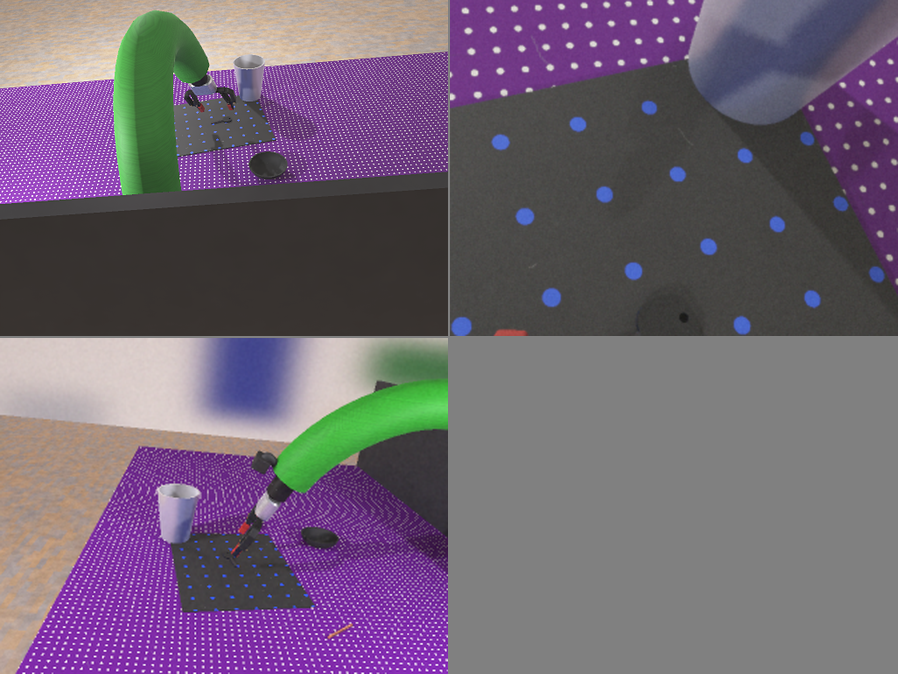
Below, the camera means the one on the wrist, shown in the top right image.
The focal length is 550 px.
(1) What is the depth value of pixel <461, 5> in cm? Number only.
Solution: 25.3
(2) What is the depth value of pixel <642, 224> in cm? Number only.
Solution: 23.0
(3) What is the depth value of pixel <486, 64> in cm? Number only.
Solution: 24.4
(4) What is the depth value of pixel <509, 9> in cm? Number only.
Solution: 26.0
